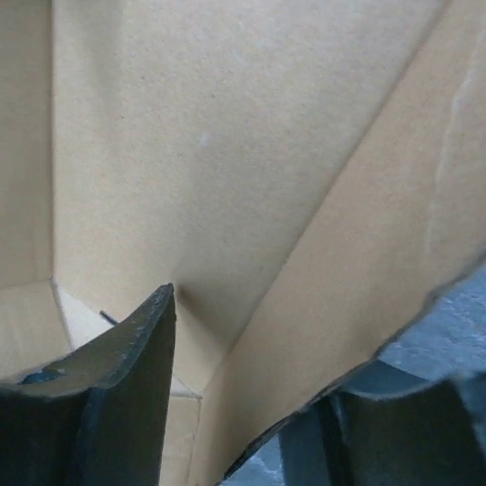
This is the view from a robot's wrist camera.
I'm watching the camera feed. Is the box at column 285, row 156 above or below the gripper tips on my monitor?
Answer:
Above.
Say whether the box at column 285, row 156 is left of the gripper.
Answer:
No.
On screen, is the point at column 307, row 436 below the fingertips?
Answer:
Yes.
